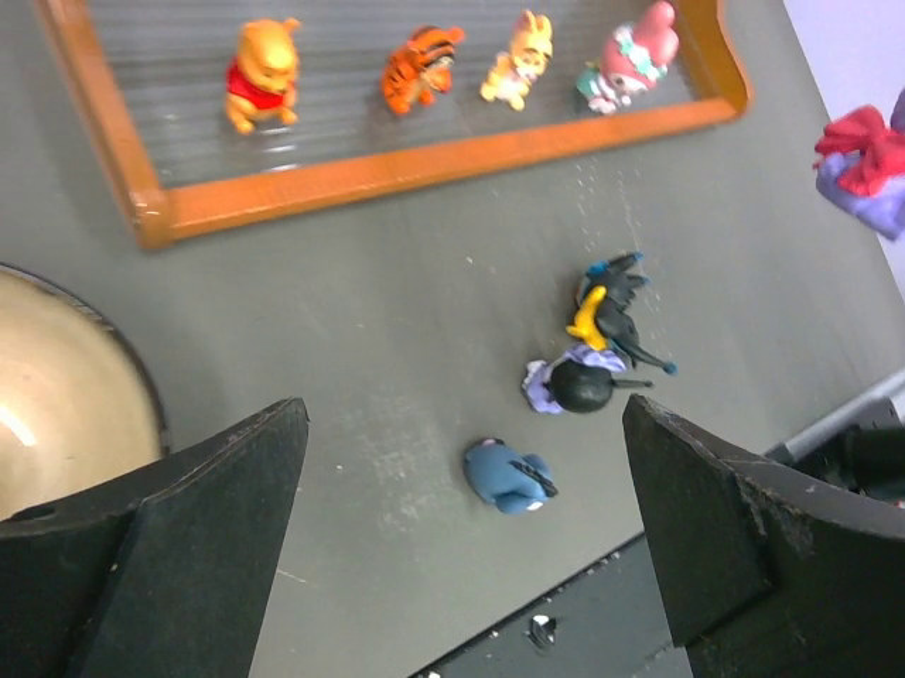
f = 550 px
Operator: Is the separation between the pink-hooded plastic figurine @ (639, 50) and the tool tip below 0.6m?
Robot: Yes.
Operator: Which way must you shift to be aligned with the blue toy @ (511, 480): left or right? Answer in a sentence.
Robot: To line up with the blue toy @ (511, 480), the gripper must shift right.
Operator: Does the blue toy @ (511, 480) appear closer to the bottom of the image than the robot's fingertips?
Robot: Yes.
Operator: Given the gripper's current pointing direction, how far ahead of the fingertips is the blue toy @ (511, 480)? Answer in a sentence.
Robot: The fingertips would draw even with the blue toy @ (511, 480) after a forward move of 41mm.
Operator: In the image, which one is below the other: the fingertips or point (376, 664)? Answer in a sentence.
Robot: In the image, point (376, 664) is below the fingertips.
